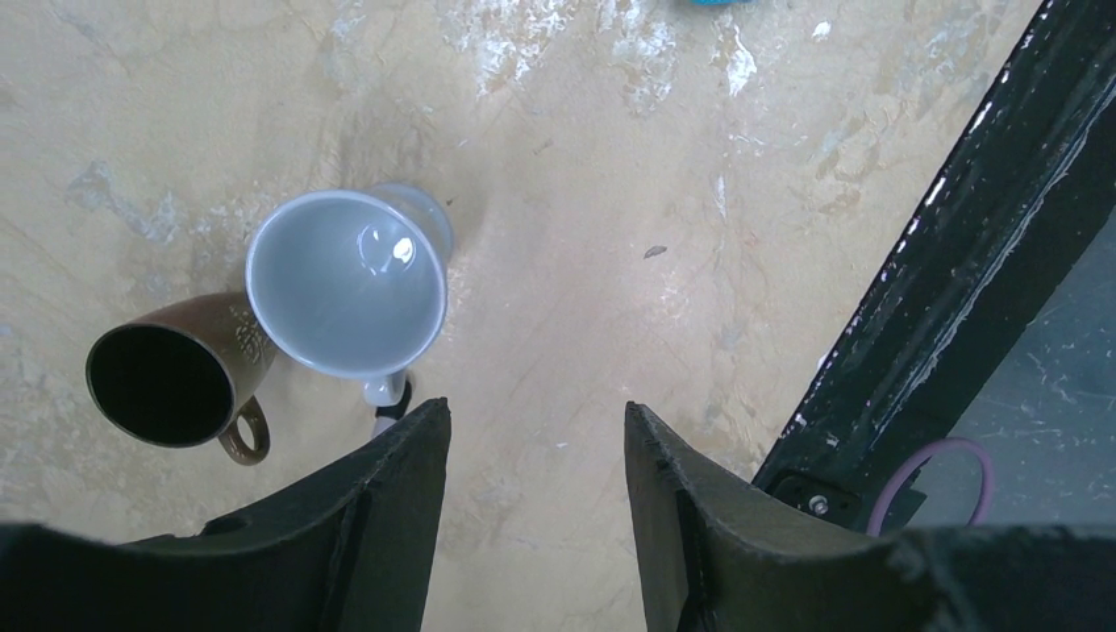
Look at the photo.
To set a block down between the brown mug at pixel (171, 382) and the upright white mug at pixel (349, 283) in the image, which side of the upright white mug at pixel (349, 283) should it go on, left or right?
Left.
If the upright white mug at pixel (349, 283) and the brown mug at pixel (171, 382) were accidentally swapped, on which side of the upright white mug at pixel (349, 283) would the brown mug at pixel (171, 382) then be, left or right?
Right.
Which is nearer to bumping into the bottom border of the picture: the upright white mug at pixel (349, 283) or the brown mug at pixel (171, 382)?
The brown mug.
